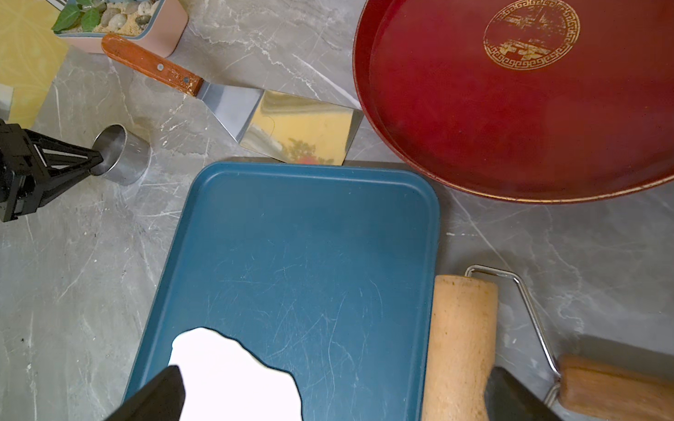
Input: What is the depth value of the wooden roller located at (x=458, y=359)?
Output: approximately 19.2 centimetres
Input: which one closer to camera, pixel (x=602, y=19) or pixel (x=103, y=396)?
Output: pixel (x=602, y=19)
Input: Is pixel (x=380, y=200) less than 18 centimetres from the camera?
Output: no
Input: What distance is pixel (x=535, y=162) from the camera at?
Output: approximately 23.9 centimetres
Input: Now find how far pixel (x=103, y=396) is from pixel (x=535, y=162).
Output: approximately 46.6 centimetres
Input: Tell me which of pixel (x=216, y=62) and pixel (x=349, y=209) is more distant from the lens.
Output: pixel (x=216, y=62)
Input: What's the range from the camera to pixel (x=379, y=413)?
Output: approximately 22.8 centimetres
